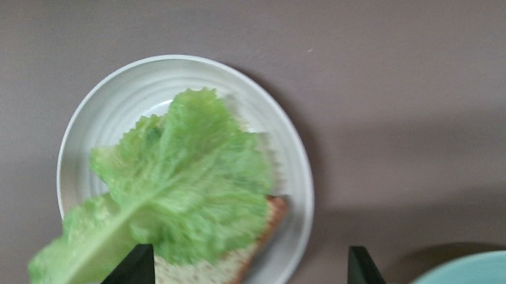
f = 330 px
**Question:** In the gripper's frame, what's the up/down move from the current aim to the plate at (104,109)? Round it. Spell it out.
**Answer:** Up by seven centimetres

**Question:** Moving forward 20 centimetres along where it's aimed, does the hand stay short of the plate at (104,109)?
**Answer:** No

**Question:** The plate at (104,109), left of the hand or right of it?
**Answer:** Left

